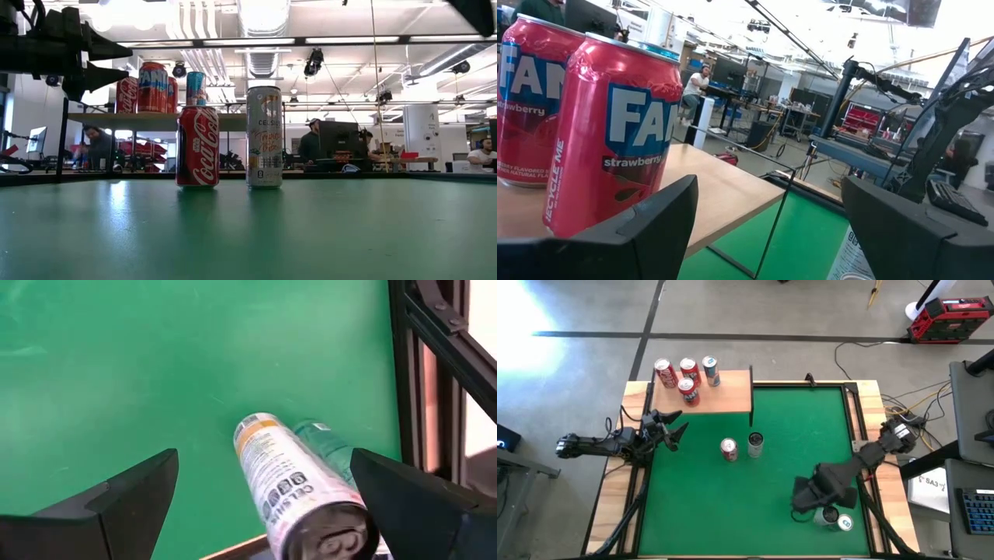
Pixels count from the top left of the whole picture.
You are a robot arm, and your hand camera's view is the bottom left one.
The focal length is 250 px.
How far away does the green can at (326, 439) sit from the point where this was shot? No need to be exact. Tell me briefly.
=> Approximately 0.26 m.
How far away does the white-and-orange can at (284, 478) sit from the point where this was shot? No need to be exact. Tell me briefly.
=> Approximately 0.17 m.
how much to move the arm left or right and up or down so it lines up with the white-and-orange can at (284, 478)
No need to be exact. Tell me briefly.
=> 0.01 m to the right and 0.04 m down, roughly.
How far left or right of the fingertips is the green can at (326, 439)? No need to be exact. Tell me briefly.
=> Should be 0.07 m to the right.
